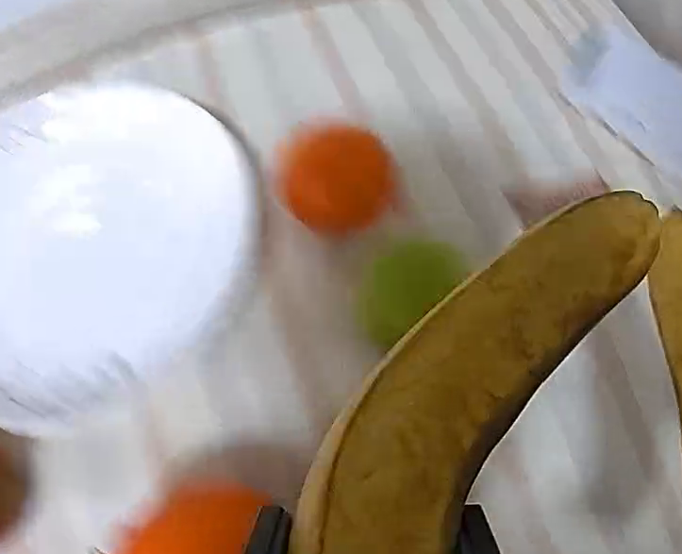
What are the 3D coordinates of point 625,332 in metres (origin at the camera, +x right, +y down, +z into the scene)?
(0.172, 0.029, 0.321)

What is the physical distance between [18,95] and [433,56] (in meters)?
0.304

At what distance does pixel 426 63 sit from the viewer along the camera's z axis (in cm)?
39.3

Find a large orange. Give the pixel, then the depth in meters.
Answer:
[183, 549], 0.210 meters

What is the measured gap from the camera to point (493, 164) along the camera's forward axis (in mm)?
361

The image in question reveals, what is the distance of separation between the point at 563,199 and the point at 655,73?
0.484 feet

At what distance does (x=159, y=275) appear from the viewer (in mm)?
318

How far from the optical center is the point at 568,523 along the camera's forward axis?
0.276 m

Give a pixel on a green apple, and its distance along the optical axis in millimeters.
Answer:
[410, 289], 280 millimeters

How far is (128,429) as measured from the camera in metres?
0.286

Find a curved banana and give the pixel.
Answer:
(439, 483)

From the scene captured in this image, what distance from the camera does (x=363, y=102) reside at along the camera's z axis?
375 mm

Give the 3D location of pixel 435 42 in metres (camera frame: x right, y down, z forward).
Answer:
(0.067, -0.175, 0.402)

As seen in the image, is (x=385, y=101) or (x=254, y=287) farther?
(x=385, y=101)

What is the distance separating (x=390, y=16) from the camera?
0.411 m

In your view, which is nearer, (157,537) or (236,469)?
(157,537)

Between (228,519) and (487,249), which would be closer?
(228,519)

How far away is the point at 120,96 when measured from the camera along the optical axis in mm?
358

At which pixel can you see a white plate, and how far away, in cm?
[89, 266], 32.4 cm

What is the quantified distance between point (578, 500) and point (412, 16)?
0.355 m

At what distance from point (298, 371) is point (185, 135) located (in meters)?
0.163
